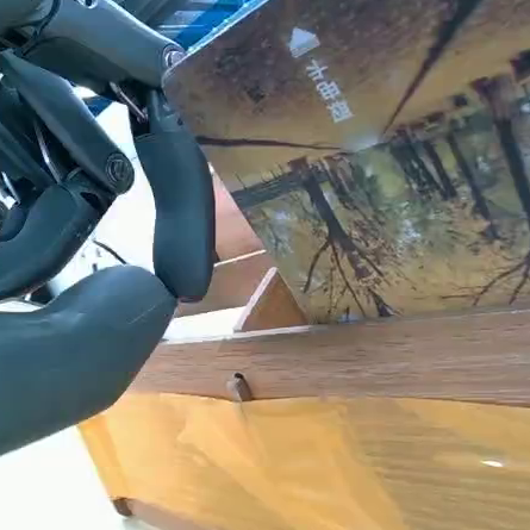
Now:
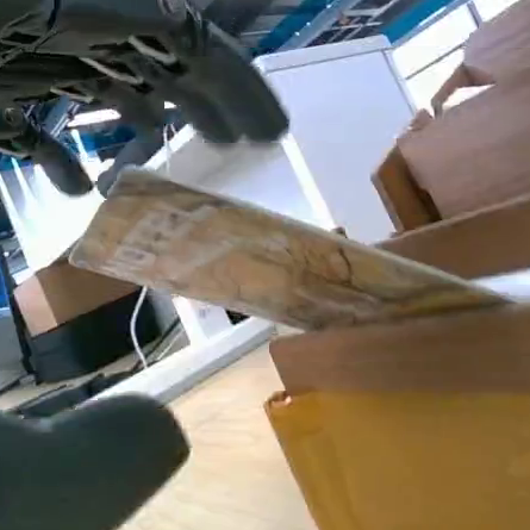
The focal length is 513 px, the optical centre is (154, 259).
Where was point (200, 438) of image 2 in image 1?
hidden
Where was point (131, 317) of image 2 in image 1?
hidden
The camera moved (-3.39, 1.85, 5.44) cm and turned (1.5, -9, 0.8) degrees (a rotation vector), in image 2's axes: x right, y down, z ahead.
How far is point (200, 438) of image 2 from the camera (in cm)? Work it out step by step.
Same point in image 1: hidden, so can't triangulate
Depth: about 30.0 cm
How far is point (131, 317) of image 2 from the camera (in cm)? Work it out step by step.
Same point in image 1: hidden, so can't triangulate
Depth: about 102.8 cm
